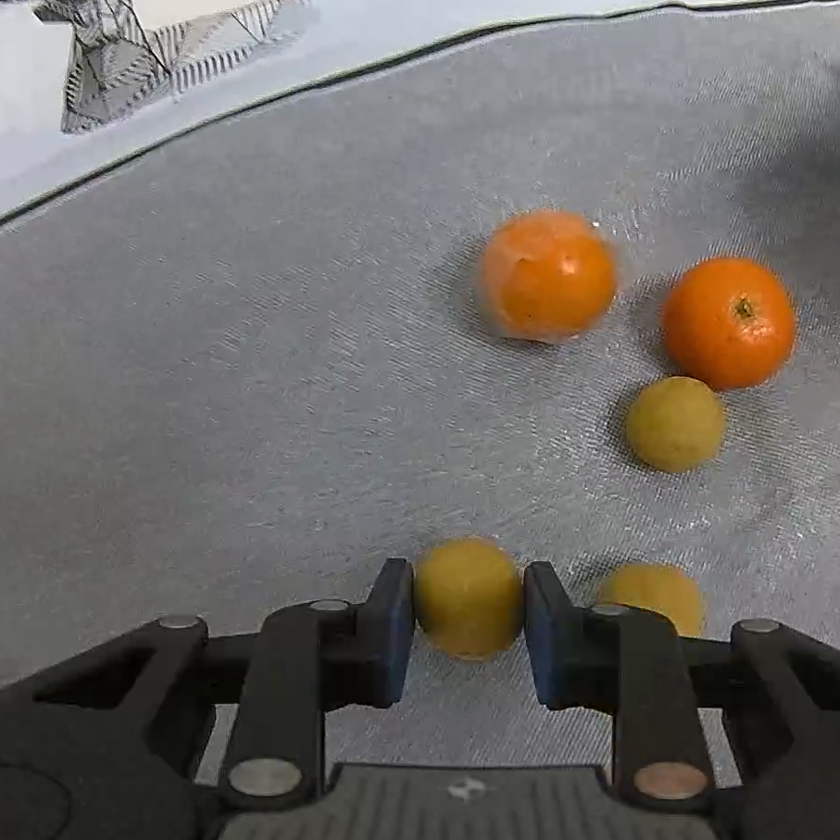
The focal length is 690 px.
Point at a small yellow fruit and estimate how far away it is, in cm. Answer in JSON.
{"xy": [468, 596], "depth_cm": 13.5}
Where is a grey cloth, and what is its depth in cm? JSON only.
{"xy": [121, 393], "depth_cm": 19.7}
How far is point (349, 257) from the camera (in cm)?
21.0
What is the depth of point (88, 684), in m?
0.07
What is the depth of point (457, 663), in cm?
16.8
